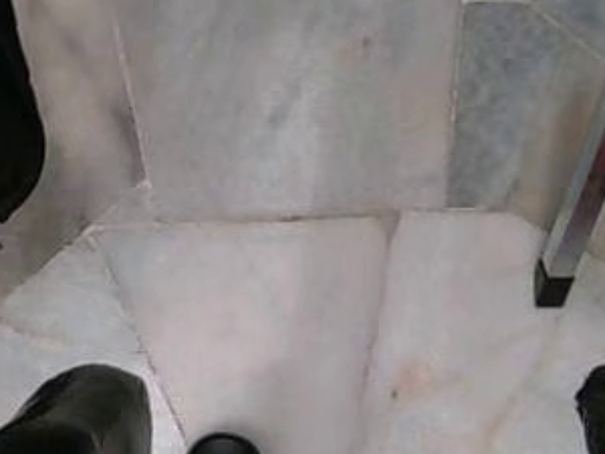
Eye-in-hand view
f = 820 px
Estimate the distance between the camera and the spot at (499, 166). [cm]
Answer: From the viewpoint of this photo, the spot at (499, 166) is 66.2 cm away.
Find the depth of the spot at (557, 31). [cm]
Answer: The range from the camera to the spot at (557, 31) is 68.2 cm.
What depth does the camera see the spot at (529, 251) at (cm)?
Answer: The image puts the spot at (529, 251) at a depth of 65.2 cm.
